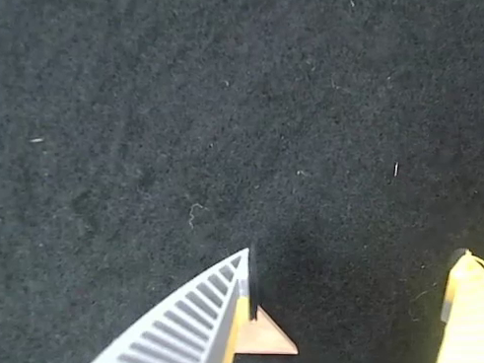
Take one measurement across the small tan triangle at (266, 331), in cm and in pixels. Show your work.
Actual span: about 1.4 cm
Opposite edges: (266, 313), (266, 354)
Span in pixels = 354 - 313 = 41 px
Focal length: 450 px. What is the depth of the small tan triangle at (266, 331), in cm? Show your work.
Depth = focal length * actual span / span in pixels = 450 * 1.4 / 41 = 15.4 cm
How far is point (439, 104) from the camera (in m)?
0.149
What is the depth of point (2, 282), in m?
0.137
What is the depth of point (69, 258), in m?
0.139
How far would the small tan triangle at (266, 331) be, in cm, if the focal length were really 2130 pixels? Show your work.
Depth = focal length * actual span / span in pixels = 2130 * 1.4 / 41 = 72.7 cm
